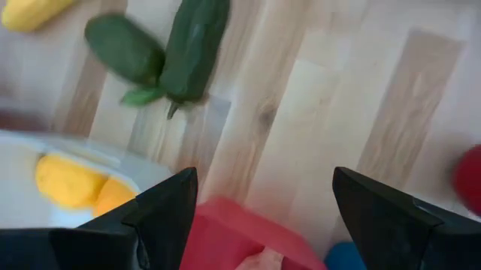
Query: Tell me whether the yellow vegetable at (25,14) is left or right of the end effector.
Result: left
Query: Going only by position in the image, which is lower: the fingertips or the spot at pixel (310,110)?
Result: the fingertips
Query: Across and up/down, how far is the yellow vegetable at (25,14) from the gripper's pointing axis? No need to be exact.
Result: left 21 centimetres, then up 9 centimetres
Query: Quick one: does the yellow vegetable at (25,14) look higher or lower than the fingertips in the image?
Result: higher
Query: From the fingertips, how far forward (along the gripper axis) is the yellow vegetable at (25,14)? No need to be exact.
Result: 15 centimetres
